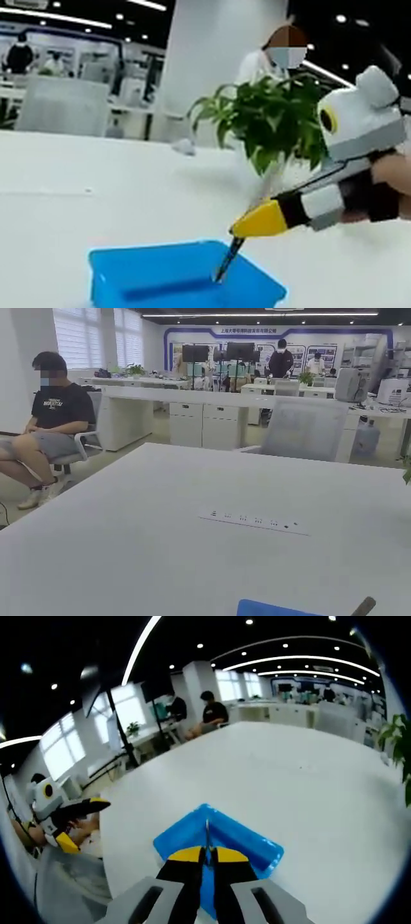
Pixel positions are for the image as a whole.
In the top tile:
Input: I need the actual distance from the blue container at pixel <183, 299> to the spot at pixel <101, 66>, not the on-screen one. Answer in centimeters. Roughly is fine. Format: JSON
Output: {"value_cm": 483}
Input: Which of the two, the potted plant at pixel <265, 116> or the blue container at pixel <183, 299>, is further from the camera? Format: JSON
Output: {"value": "potted plant"}
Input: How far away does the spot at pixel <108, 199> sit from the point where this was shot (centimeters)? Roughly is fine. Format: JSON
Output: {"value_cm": 59}
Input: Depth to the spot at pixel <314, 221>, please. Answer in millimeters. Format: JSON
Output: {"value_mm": 261}
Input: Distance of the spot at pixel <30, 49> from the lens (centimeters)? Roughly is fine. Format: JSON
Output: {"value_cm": 426}
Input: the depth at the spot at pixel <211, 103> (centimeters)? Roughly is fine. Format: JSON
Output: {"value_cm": 88}
